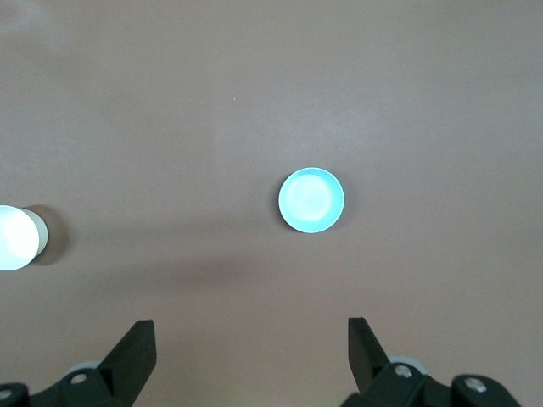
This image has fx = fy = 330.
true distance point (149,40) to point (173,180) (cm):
26.0
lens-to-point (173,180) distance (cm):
63.0
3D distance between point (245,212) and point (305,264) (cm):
15.8
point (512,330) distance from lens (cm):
67.8
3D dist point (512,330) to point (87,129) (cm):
94.3
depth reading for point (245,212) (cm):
64.0
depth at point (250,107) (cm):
61.6
